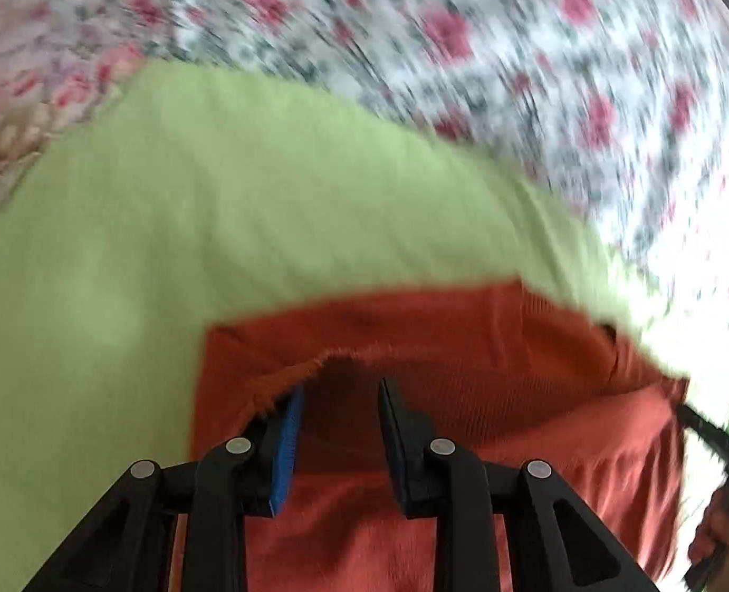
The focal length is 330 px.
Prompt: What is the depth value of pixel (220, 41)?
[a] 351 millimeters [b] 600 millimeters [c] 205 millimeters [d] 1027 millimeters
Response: c

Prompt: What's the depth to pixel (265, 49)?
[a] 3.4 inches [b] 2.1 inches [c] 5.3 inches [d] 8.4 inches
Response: d

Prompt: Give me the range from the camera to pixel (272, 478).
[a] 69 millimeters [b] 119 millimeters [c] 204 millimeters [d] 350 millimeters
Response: a

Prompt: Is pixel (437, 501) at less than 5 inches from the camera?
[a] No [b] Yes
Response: b

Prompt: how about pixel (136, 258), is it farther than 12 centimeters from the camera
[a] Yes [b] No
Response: a

